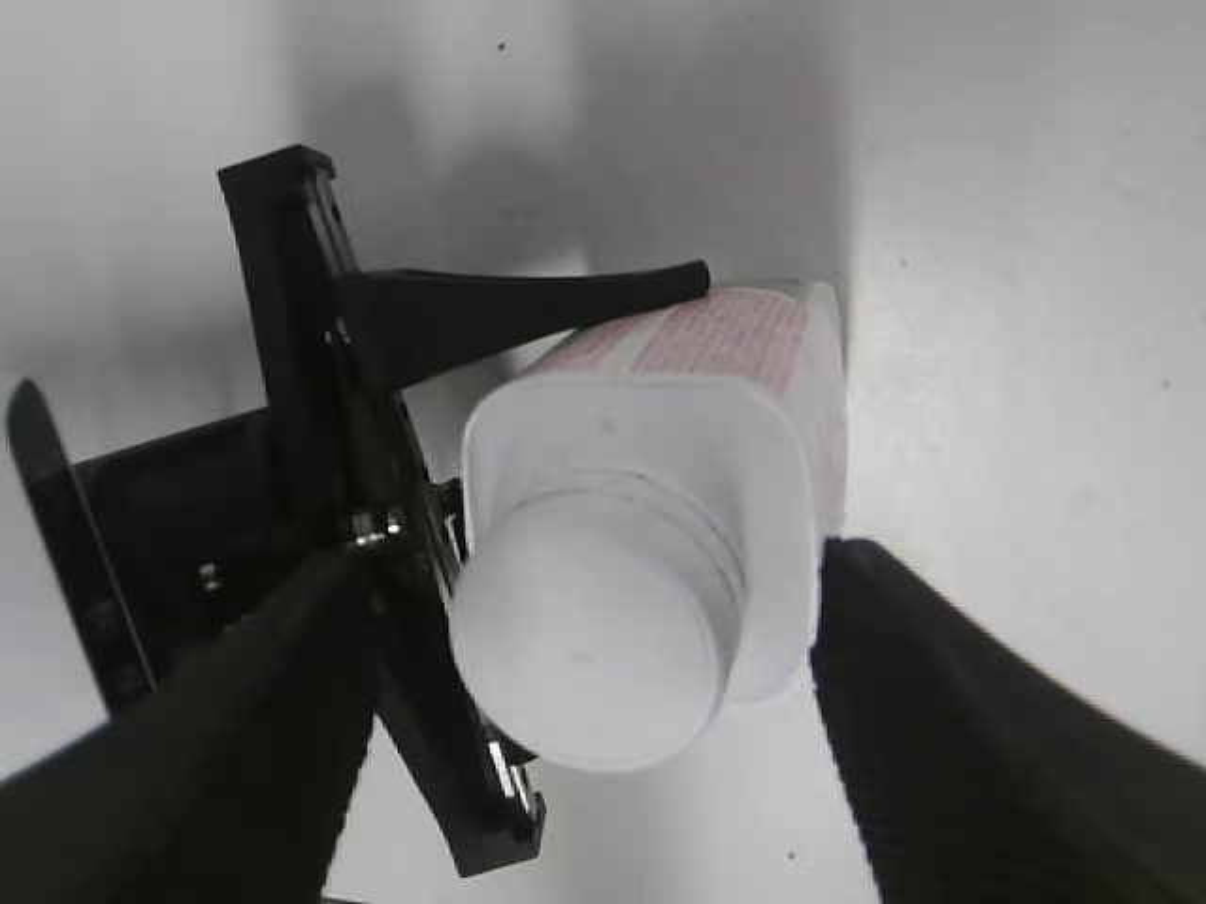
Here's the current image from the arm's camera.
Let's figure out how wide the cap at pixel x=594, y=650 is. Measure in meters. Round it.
0.04

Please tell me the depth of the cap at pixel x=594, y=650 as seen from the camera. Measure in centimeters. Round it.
11

